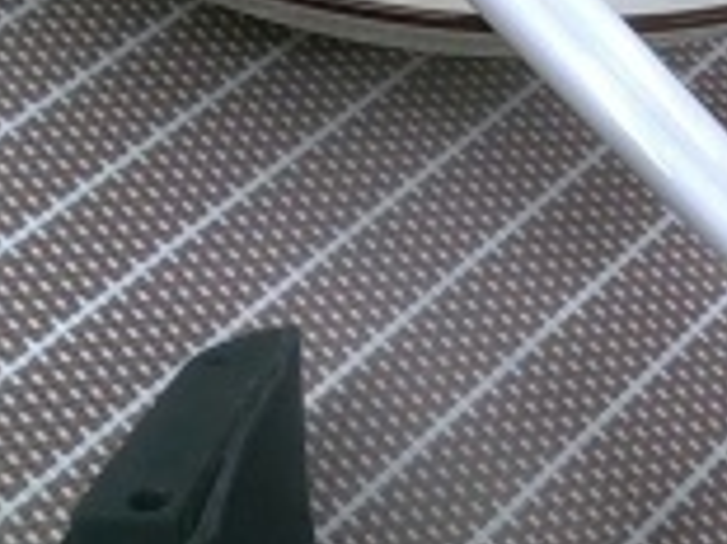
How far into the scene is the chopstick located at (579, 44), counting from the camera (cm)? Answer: 8.0 cm
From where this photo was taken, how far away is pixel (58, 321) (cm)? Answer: 12.4 cm
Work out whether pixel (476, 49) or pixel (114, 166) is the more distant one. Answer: pixel (114, 166)
